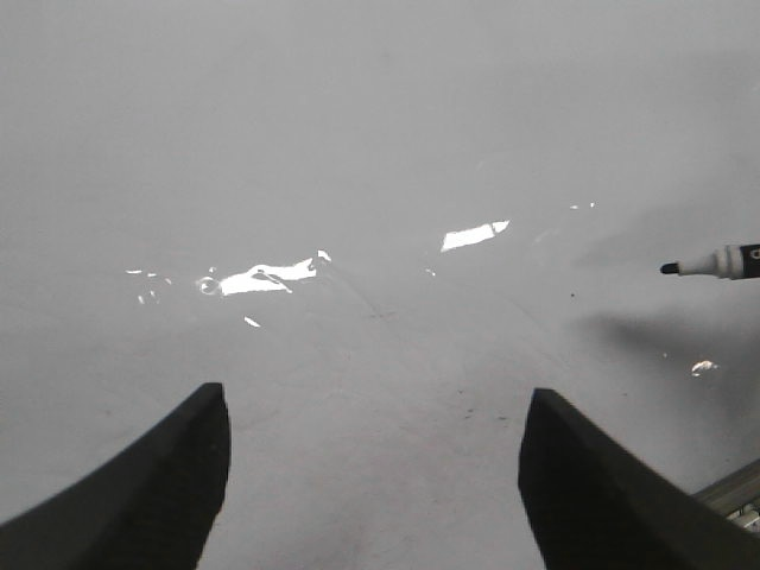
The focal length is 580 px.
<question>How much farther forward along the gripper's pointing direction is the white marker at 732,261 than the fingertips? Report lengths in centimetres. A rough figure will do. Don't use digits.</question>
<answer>twelve centimetres</answer>
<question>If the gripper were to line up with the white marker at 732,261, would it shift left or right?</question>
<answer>right</answer>
